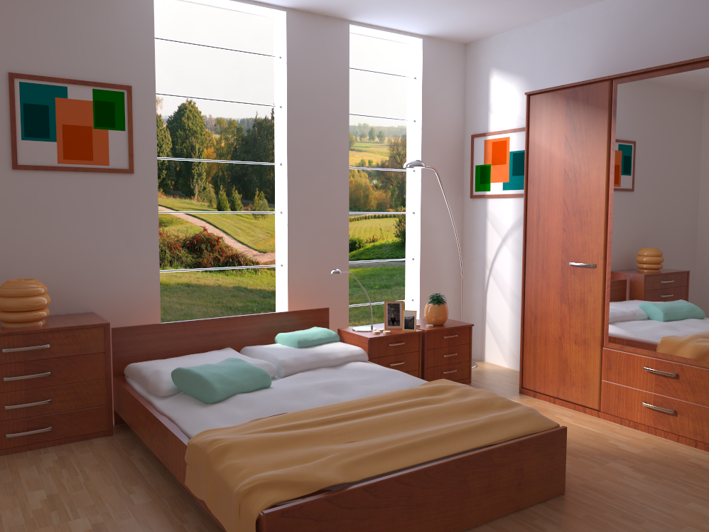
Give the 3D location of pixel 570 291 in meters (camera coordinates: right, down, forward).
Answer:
(1.33, 0.16, 3.88)

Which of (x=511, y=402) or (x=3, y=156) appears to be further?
(x=3, y=156)

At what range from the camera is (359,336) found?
4056mm

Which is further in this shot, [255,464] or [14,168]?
[14,168]

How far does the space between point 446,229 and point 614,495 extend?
2815 mm

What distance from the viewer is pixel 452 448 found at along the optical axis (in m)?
2.43

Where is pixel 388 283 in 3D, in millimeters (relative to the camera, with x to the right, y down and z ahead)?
(373, 192, 6960)

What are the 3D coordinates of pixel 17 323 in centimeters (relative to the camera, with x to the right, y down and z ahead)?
(-172, 30, 322)

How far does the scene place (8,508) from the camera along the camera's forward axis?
259cm

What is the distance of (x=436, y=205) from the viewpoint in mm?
5122

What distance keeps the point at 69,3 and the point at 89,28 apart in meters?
0.16

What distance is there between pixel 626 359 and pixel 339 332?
1778 millimetres

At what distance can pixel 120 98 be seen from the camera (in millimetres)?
3709

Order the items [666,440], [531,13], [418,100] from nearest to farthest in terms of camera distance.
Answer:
1. [666,440]
2. [531,13]
3. [418,100]

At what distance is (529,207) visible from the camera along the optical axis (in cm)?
411

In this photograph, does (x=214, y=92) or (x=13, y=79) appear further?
(x=214, y=92)

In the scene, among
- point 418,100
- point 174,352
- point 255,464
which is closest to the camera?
point 255,464

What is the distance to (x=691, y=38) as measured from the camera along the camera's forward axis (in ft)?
12.0

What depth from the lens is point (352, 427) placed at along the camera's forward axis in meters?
2.57

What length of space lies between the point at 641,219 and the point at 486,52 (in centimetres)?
216

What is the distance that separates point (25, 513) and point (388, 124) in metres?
5.24

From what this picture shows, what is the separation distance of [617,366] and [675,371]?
34 centimetres

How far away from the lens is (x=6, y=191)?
3.42m
